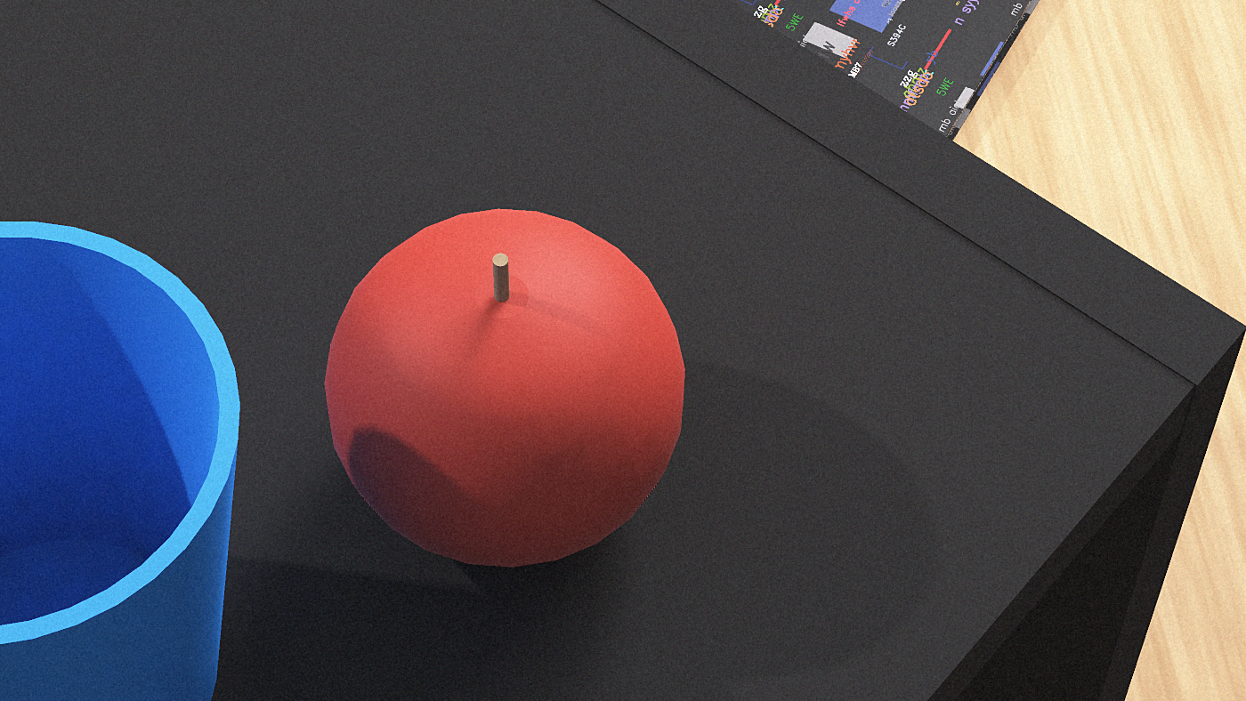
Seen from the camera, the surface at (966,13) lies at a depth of 983 mm.
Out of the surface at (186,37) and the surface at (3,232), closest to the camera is the surface at (3,232).
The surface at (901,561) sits 531 mm from the camera.
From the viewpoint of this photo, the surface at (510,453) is 488 mm away.
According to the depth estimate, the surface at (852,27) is 979 mm from the camera.
